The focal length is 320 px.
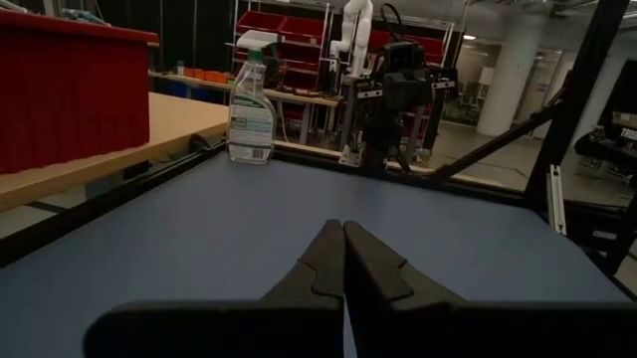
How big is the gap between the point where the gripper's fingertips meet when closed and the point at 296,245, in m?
0.33

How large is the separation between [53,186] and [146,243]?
0.20 metres

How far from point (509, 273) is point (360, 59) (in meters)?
2.61

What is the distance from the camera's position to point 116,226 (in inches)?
16.23

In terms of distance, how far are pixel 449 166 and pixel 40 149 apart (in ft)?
2.51

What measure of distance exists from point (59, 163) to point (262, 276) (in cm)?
40.2

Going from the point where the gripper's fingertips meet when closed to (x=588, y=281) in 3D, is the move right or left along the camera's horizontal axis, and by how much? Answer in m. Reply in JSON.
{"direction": "right", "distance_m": 0.376}

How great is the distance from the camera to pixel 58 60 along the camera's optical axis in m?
0.47

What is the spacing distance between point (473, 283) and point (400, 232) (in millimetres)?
135

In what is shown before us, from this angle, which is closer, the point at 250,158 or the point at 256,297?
the point at 256,297

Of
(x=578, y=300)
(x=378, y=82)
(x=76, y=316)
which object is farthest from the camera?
(x=378, y=82)

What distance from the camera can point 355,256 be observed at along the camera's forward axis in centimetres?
8.2

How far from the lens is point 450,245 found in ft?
1.65

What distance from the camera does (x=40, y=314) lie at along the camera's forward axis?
271 millimetres

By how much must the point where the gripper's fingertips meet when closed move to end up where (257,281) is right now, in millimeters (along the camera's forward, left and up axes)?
(241, 80, -90)

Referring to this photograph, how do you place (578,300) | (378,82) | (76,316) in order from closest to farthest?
(76,316), (578,300), (378,82)

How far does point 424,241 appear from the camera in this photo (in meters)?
0.50

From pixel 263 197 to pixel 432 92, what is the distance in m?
0.34

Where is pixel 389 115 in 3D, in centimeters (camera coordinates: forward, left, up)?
(69.2, -14.7, 14.2)

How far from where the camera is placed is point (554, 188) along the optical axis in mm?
668

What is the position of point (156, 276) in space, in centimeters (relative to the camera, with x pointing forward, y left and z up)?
(33.4, 17.1, -9.9)

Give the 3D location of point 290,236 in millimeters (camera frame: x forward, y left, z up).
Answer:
(453, 43, -76)

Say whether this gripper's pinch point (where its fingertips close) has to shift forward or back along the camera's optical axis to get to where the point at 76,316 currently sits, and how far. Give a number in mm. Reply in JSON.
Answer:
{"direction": "forward", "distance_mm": 164}

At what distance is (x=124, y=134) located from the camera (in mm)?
597

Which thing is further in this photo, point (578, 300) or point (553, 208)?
point (553, 208)

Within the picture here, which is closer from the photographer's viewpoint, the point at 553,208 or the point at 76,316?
the point at 76,316

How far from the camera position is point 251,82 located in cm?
68.8
